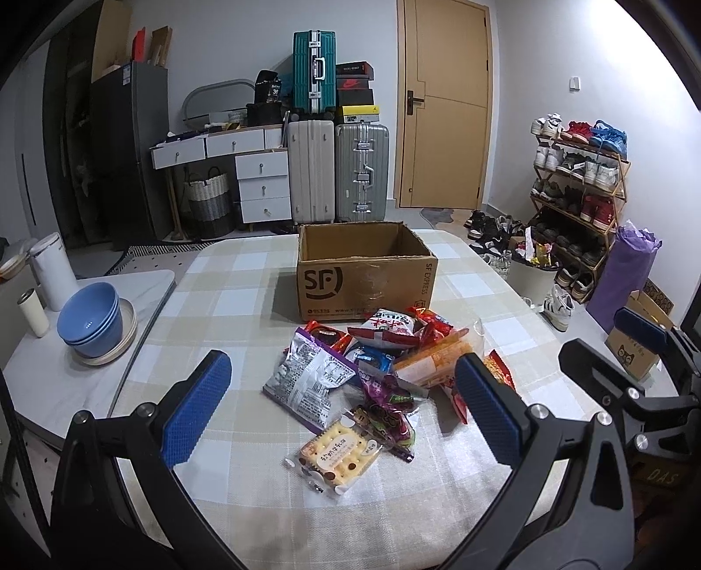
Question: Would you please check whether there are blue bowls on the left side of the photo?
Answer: Yes, there are blue bowls stacked on the left.

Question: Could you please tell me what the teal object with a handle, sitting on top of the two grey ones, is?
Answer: A teal suitcase.

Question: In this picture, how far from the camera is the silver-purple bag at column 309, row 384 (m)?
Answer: Somewhere near 0.33 metres.

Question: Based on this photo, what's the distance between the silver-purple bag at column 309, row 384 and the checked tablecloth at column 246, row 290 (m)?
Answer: 0.35 metres

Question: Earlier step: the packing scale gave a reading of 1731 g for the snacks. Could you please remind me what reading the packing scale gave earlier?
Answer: The packing scale gave a reading of 1731 g.

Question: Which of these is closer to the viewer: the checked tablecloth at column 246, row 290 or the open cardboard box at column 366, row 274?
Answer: The open cardboard box sits closer.

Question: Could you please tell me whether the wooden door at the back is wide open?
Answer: No, the wooden door is closed.

